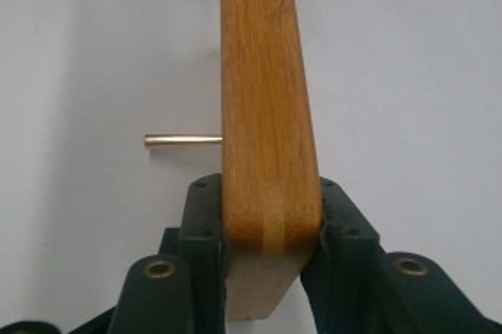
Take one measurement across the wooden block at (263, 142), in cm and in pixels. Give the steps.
Physical span ≈ 2.0 cm
Endpoints: (222, 143), (313, 142)
Span in the image = √((313 - 222)² + (143 - 142)²) = 91 px
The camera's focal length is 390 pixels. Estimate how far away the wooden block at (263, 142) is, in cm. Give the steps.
Depth = focal length · physical span / span in the image = 390 · 2.0 / 91 = 8.6 cm
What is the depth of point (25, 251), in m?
0.171
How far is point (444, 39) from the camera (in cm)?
32.8
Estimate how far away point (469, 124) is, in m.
0.288
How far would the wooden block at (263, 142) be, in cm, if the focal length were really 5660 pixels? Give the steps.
Depth = focal length · physical span / span in the image = 5660 · 2.0 / 91 = 124.4 cm
